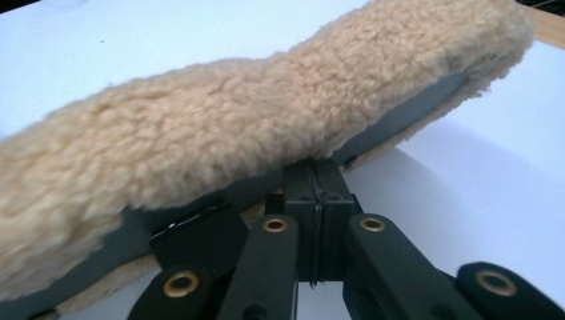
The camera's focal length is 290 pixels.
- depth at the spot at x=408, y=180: 0.188 meters
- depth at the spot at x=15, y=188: 0.059 meters
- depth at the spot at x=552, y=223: 0.166 meters
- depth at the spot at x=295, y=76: 0.085 meters
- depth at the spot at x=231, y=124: 0.075 meters
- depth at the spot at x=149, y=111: 0.069 meters
